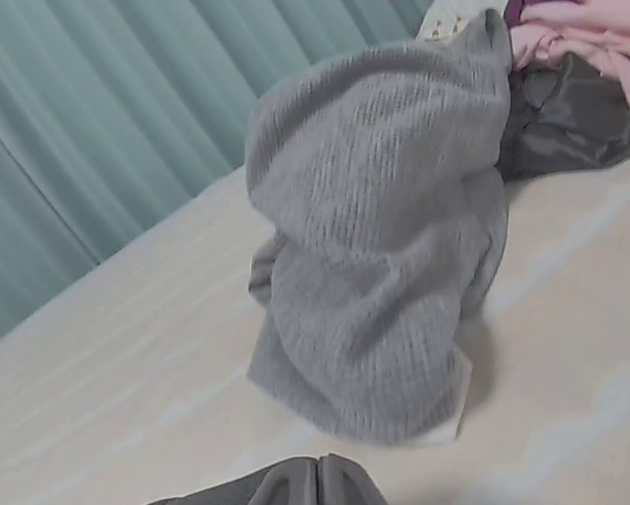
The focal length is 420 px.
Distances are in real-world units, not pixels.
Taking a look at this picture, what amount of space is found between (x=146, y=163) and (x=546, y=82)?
1.347 metres

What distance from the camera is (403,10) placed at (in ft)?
4.281

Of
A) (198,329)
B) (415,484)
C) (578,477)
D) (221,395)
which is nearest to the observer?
(578,477)

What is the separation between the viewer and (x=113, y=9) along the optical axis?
3.797 feet

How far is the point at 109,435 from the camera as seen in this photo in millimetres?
278

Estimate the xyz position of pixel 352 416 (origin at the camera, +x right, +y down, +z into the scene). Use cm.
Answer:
(1.4, 5.8, 14.4)

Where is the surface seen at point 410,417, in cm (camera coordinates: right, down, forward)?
(3.1, 5.4, 13.1)

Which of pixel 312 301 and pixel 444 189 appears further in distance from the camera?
pixel 444 189

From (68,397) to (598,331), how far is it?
0.464 meters

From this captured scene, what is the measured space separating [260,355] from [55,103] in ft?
4.792

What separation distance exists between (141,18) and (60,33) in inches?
11.24

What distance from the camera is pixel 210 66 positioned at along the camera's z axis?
50.17 inches

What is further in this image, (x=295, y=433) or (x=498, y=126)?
(x=498, y=126)

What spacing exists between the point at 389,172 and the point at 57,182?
60.09 inches

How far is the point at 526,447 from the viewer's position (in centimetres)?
12.3

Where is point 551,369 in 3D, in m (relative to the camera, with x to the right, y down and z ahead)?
(0.087, 0.043, 0.141)

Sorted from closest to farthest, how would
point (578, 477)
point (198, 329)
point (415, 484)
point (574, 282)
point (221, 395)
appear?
point (578, 477), point (415, 484), point (574, 282), point (221, 395), point (198, 329)

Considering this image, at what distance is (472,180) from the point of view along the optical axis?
0.229 m

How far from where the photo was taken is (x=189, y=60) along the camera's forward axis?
1.257 meters

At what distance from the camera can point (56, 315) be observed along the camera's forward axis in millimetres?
911

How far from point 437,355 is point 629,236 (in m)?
0.118

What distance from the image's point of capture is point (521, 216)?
0.227 m

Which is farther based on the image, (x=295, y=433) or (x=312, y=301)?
(x=295, y=433)
